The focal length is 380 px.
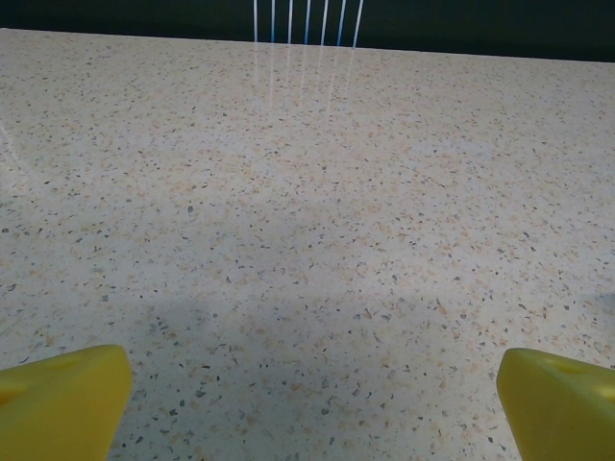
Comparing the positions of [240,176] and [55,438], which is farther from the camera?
[240,176]

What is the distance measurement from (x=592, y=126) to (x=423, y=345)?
0.972 ft

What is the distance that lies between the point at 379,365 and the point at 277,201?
116 mm

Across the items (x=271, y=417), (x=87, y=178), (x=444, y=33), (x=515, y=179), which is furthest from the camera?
(x=444, y=33)

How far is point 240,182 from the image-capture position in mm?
247

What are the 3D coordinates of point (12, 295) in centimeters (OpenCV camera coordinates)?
(-14.4, 3.2, 18.1)

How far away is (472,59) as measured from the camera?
0.411 meters

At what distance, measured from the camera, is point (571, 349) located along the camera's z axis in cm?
18.7

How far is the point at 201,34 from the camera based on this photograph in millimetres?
406

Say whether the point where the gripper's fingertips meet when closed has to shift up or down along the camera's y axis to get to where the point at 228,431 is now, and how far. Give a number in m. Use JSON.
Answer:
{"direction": "down", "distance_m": 0.047}

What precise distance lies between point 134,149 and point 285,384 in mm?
194

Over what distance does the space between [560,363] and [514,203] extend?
20.4 centimetres

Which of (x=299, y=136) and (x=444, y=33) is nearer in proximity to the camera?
(x=299, y=136)

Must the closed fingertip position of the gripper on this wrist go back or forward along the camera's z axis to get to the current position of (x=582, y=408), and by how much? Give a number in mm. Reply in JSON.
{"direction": "back", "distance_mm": 27}

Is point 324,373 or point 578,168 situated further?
point 578,168

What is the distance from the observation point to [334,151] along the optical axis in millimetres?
277

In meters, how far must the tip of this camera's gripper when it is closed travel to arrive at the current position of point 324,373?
0.081

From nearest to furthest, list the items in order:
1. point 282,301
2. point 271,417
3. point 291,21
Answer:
point 271,417 < point 282,301 < point 291,21

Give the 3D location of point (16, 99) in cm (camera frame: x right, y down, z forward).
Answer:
(-22.7, -10.2, 29.0)

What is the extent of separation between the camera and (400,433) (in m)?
0.154

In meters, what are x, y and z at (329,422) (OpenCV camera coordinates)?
(0.009, 0.080, 0.155)

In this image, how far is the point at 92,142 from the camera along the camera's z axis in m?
0.262

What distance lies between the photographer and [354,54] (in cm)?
39.3

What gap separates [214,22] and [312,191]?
0.887 ft

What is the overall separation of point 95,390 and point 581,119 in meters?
0.422

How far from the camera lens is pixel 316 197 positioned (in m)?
0.244

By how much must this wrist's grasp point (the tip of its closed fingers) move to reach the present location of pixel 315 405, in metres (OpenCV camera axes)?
(0.002, 0.041, 0.066)
